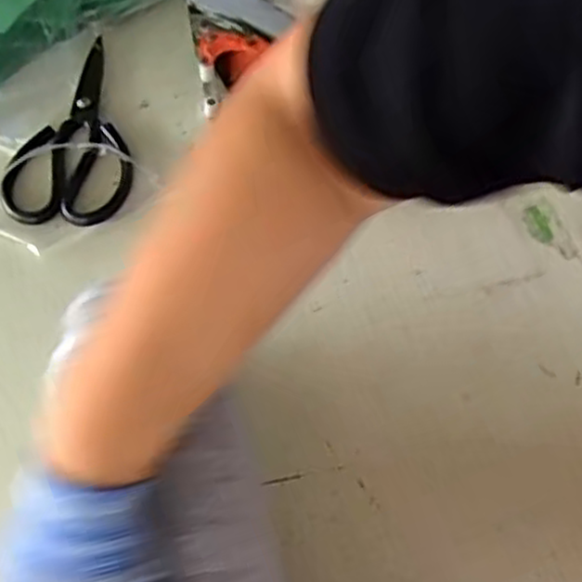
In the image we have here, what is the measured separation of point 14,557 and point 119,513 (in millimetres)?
53

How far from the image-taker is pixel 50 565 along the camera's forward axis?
29.6 cm

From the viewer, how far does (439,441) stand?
0.473 m

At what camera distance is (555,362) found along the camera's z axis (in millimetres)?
503

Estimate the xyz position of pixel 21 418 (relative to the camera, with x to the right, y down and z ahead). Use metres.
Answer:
(-0.167, 0.079, 0.445)

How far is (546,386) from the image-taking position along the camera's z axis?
1.624ft

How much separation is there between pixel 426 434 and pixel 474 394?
4.4 cm

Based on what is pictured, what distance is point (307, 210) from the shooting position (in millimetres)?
345

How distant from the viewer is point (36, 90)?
62.9cm

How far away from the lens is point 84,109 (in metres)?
0.624

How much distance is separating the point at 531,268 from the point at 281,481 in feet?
0.776

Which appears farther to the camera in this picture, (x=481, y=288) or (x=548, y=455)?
(x=481, y=288)

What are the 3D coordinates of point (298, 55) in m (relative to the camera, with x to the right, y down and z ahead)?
(0.003, -0.102, 0.336)

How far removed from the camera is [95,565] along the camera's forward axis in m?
0.301

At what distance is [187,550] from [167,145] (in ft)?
1.248

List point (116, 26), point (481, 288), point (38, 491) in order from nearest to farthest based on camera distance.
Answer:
point (38, 491), point (481, 288), point (116, 26)

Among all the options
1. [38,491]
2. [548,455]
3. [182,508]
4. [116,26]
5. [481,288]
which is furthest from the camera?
[116,26]

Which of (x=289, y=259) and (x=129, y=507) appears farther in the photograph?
(x=289, y=259)

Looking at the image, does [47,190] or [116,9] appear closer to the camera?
[47,190]

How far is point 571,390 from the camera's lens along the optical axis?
1.618 feet

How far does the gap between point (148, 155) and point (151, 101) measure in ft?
0.183

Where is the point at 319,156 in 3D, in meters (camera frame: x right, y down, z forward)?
(0.012, -0.060, 0.340)
